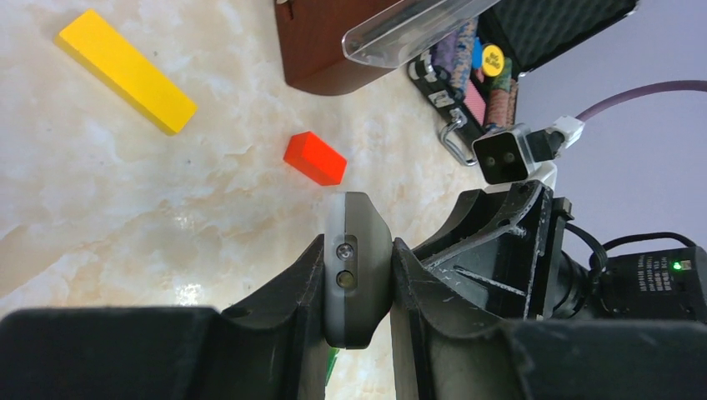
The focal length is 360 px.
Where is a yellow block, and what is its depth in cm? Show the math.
Location: (89, 39)
Edge pixels: (112, 89), (143, 55)
Span in the image = √((143 - 112)² + (89 - 55)²) = 46 px
Real span ≈ 2.7 cm
Distance from the camera = focal length · real span / span in the image = 360 · 2.7 / 46 = 21.1 cm
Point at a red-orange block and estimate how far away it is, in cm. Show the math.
Location: (313, 157)
Edge pixels: (290, 140), (342, 177)
Span in the image = √((342 - 290)² + (177 - 140)²) = 64 px
Real span ≈ 5.5 cm
Distance from the camera = focal length · real span / span in the image = 360 · 5.5 / 64 = 30.9 cm
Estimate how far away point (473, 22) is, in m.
0.524
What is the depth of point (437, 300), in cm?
8.3
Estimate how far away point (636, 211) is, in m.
0.668
